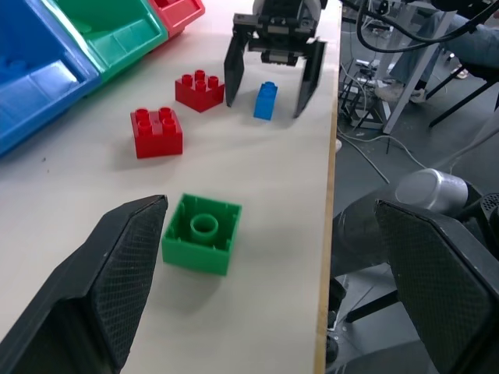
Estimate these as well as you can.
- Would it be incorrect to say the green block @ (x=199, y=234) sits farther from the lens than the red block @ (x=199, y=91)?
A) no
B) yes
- B
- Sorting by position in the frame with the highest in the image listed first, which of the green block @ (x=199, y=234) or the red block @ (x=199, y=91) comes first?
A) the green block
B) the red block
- B
